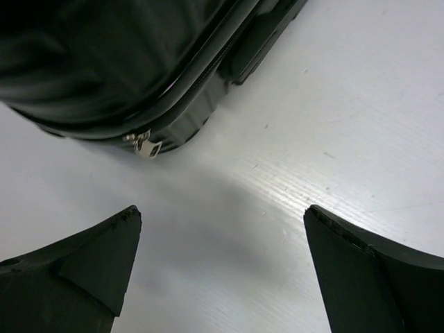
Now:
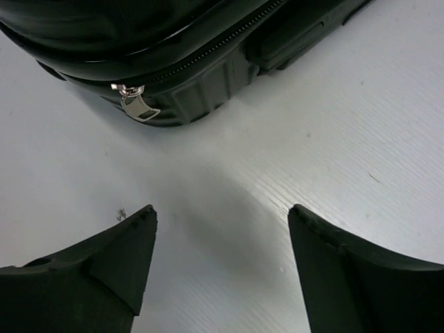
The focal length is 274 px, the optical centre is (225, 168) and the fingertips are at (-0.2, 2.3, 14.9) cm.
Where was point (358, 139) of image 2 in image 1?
[311, 122]
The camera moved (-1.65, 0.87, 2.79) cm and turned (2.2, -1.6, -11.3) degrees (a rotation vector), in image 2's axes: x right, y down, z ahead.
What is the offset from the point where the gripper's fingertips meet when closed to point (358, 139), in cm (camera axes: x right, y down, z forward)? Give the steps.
Same point in image 1: (311, 122)
Lens distortion: small
Without the rotation = (311, 122) rotated by (-2.2, 1.6, 11.3) degrees = (325, 151)
Parallax in x = 325 - 358 = -33 px
Pixels from centre = 325 - 225 = 100 px
Depth = (focal length * move right - pixels from centre * move ahead) / parallax = (274 * (-1.65) - 100 * 2.79) / (-33) = (-452.1 - 279) / (-33) = -731.1 / (-33) = 22.2 cm
Right of the camera = (x - centre x) * depth / focal length = (358 - 225) * 22.2 / 274 = 10.8 cm
Down from the camera = (y - centre y) * depth / focal length = (139 - 168) * 22.2 / 274 = -2.3 cm
Offset = (right, down, depth) - fingertips = (10.8, -2.3, 22.2) - (-0.2, 2.3, 14.9) = (11.0, -4.6, 7.3) cm
Between the fingers? no
